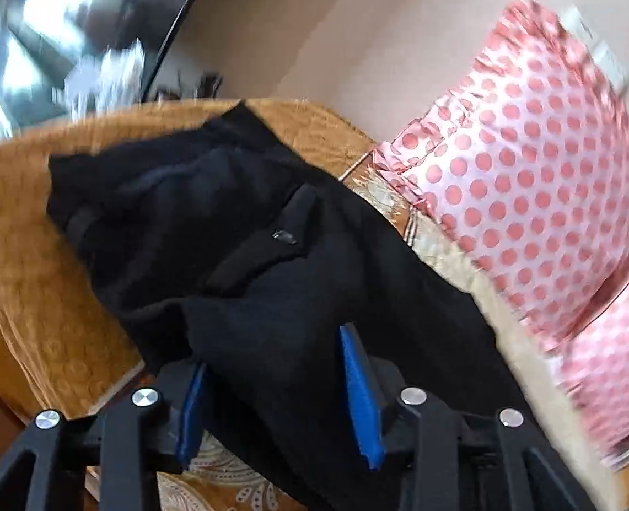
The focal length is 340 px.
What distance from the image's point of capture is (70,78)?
0.43 meters

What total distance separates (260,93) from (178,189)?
1.918ft

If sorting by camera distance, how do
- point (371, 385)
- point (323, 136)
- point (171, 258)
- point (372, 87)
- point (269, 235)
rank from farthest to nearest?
point (372, 87)
point (323, 136)
point (269, 235)
point (171, 258)
point (371, 385)

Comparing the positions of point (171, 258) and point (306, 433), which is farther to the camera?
point (171, 258)

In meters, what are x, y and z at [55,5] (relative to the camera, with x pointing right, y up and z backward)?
(-0.673, 0.684, -0.517)

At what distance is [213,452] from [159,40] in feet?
2.18

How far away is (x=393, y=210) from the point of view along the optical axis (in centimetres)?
41.0

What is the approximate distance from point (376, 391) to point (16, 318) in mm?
136

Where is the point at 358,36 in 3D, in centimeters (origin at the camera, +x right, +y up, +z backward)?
(9.4, 41.4, -54.5)

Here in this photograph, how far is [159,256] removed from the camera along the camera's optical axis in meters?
0.14

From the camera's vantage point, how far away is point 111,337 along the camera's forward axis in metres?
0.12

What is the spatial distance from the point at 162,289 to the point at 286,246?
0.231 ft

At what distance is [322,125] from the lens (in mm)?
473

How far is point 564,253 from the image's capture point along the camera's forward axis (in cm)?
45.0

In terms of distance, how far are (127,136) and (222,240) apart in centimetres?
11.9

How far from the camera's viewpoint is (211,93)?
2.133 ft

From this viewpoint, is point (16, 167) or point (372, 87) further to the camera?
point (372, 87)

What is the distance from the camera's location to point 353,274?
7.62 inches

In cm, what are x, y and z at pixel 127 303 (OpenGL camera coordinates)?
(-7.5, -2.0, -12.1)

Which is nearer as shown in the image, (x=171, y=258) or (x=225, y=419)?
(x=225, y=419)

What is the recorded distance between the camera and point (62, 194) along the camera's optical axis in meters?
0.13

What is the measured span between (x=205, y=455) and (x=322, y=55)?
668 millimetres

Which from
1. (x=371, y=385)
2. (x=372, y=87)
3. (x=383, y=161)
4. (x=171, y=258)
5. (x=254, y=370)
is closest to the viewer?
(x=371, y=385)
